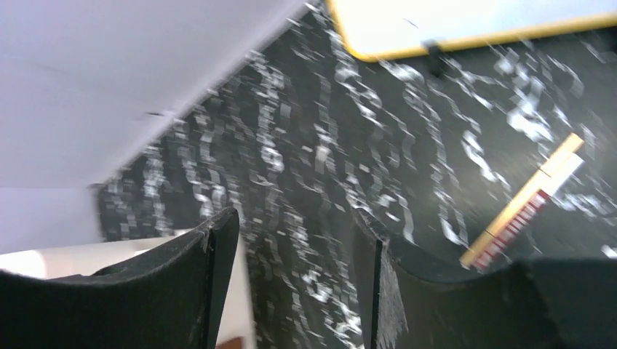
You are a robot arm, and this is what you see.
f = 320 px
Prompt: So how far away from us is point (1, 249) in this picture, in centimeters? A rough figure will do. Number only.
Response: 67

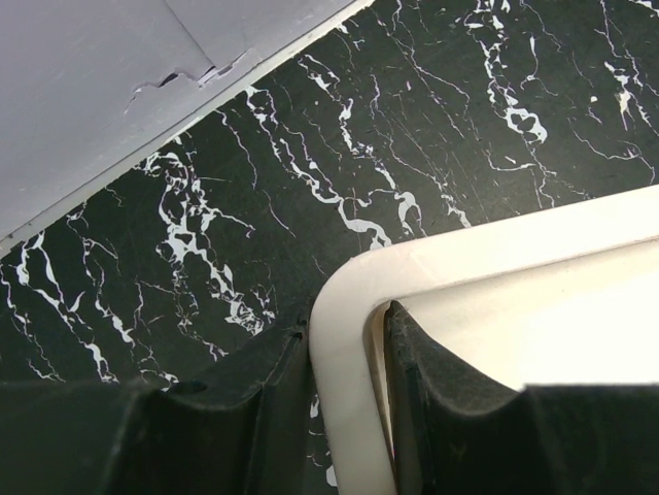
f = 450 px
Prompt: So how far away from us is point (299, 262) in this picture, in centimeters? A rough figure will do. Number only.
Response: 41

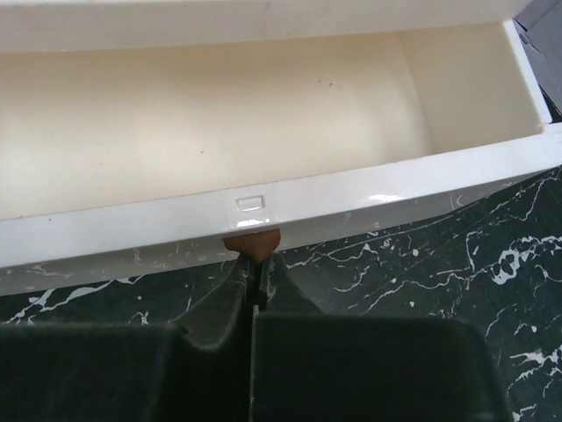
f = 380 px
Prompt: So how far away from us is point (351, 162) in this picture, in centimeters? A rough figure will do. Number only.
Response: 20

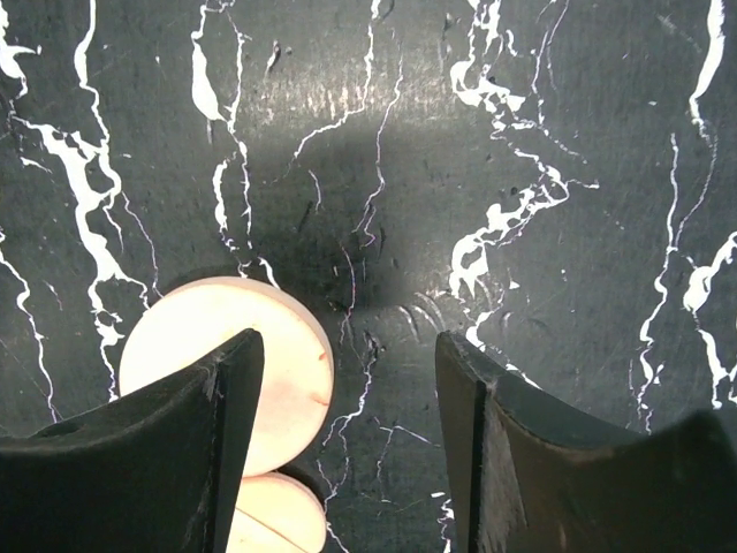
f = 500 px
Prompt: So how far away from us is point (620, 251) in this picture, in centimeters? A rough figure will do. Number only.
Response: 21

